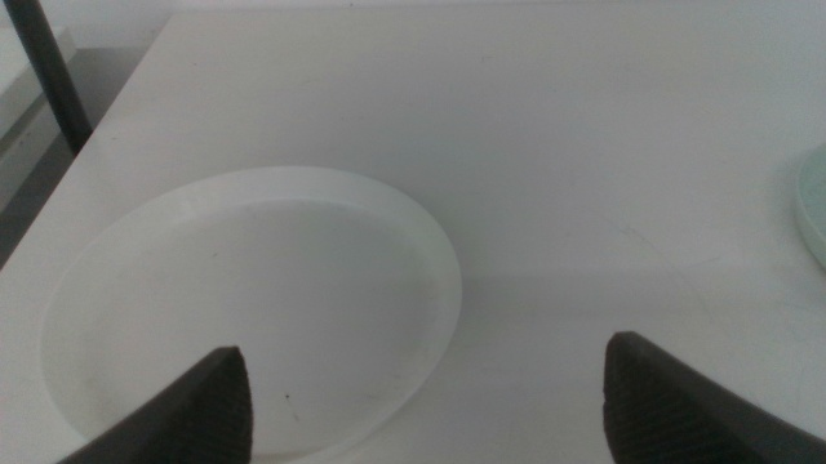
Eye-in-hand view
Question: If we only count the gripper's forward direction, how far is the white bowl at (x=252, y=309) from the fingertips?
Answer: 15.0 cm

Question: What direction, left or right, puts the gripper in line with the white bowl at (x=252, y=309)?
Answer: left

